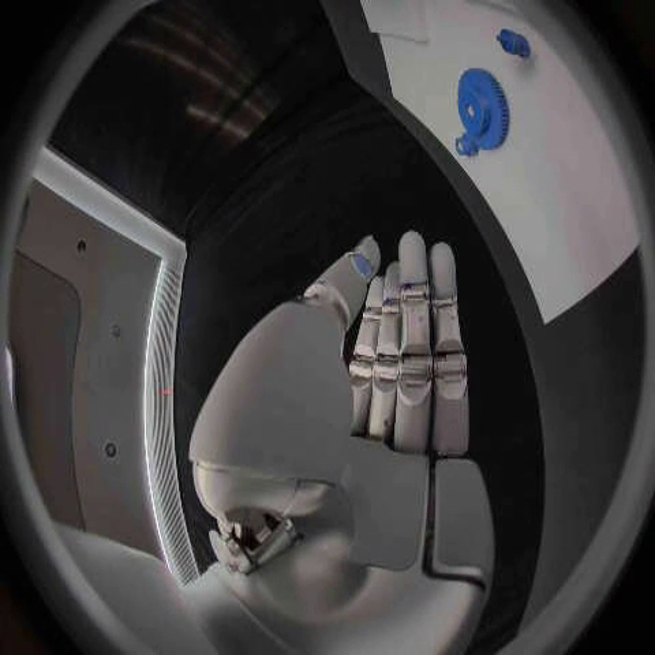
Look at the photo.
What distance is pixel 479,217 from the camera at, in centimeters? about 17.6 centimeters
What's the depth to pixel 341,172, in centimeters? about 77.9 centimeters
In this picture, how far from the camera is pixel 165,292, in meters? about 1.226 meters
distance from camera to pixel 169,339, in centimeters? about 121.5 centimeters
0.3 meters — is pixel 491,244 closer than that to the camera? yes
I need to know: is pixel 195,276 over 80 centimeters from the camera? yes
